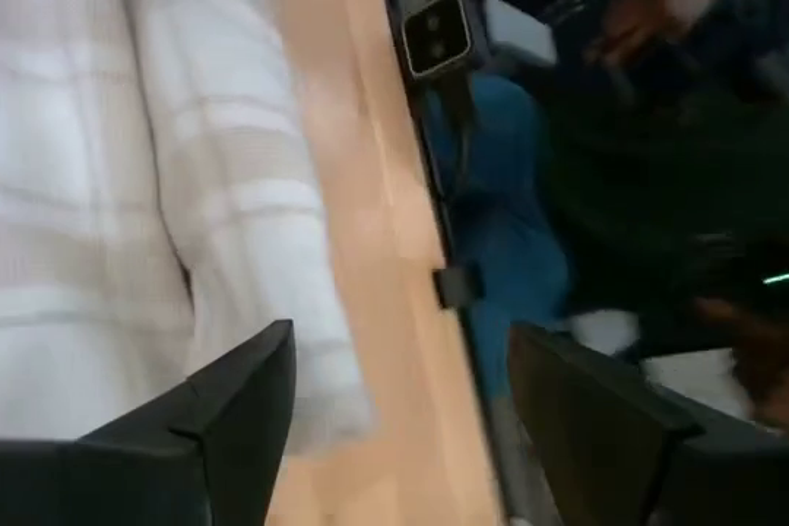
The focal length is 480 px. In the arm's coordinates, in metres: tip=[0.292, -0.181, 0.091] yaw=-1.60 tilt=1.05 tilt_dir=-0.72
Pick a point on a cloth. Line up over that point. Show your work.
Cloth: pixel (100, 168)
Spot straight below the gripper: (197, 387)
Offset right in the image ≈ -0.047 m
Offset up in the image ≈ 0.067 m
Image right, in the arm's axes = (cos(yaw), sin(yaw)) = (cos(-1.60), sin(-1.60)) = (-0.029, -1.000)
Image up, in the arm's axes = (-sin(yaw), cos(yaw)) = (1.000, -0.029)
Move = offset right × image right + offset up × image up = -0.047 × (-0.029, -1.000) + 0.067 × (1.000, -0.029) = (0.068, 0.045) m
Target = tip + move = (0.292, -0.181) + (0.068, 0.045) = (0.360, -0.136) m
Length of the move = √(0.068² + 0.045²) = 0.082 m
Already lined up (within 0.02 m)? 0.082 ≥ 0.02, so no
